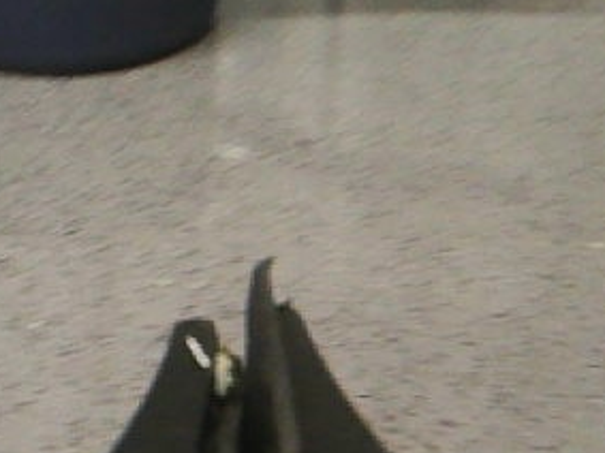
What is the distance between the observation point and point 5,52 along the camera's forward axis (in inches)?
18.40

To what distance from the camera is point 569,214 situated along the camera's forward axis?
0.391 m

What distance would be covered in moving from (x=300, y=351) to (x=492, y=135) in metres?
0.349

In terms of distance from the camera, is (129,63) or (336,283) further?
(129,63)

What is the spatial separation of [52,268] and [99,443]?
83 millimetres

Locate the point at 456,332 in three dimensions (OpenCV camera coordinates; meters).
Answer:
(0.046, 0.032, 0.331)

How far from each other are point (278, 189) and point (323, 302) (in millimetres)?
71

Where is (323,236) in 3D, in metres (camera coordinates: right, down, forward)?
(0.007, 0.003, 0.373)

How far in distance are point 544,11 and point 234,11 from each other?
16.5 centimetres

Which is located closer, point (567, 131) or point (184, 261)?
point (184, 261)

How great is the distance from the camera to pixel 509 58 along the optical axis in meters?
0.511

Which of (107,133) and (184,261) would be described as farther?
(107,133)

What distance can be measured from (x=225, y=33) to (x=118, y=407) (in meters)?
0.274

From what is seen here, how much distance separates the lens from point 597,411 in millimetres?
305

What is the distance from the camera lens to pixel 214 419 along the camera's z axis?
0.092 m

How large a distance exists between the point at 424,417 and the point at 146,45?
9.97 inches

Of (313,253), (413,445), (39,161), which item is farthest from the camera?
(39,161)

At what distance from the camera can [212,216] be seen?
381mm

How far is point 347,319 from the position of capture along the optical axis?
334 mm

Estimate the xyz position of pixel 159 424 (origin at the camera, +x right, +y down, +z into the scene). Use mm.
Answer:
(-12, 17, 91)

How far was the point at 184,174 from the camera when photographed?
40.5 cm

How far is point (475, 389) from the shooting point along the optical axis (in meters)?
0.309

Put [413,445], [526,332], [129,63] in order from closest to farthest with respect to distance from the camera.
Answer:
[413,445] → [526,332] → [129,63]
